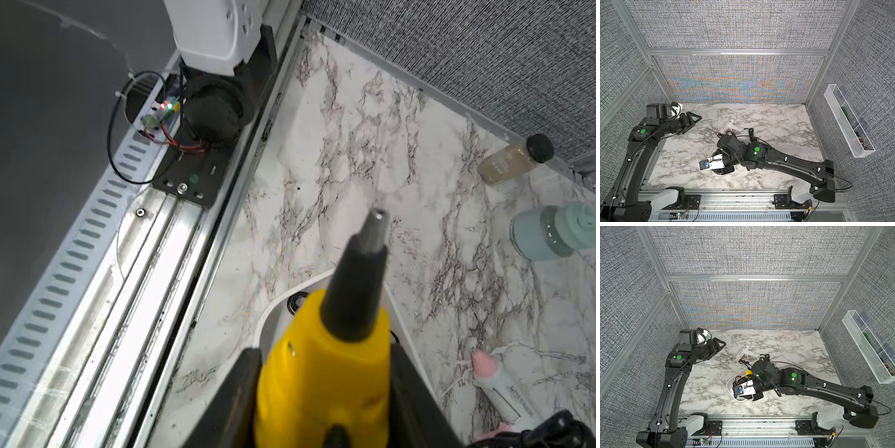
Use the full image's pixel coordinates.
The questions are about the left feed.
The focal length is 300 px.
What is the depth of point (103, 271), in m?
0.31
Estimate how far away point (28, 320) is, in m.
0.28
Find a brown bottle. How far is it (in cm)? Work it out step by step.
Location: (514, 157)
Edges: (508, 145), (523, 174)
Span in the image = √((523 - 508)² + (174 - 145)²) = 33 px
Actual span ≈ 5.1 cm
Depth = focal length × actual span / span in the image = 300 × 5.1 / 33 = 46.4 cm
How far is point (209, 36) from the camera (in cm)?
25.1
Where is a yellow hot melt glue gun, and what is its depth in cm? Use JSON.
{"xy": [322, 382], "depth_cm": 6.8}
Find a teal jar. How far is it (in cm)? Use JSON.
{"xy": [557, 230], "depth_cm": 45.8}
